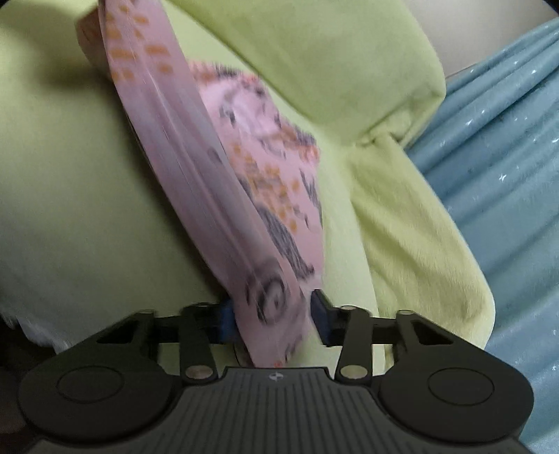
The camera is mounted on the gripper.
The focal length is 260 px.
So how far away from us is the surface at (350, 109) in this picture?
(A) 291 mm
(B) 603 mm
B
I'd like the distance from the camera to the surface at (436, 156).
(A) 622 mm
(B) 1090 mm
A
Depth reading at the surface at (223, 390)?
(A) 102 mm
(B) 50 mm
(C) 25 mm
B
I want to know how far the surface at (147, 408) is from the camera.
(A) 82 mm
(B) 22 mm
(C) 42 mm
C
what is distance between the surface at (223, 390) and the surface at (209, 58)
(A) 647 mm
(B) 1445 mm
(C) 967 mm
(D) 433 mm
D
What's the depth of the surface at (209, 58) in this frame?
(A) 173 mm
(B) 332 mm
B
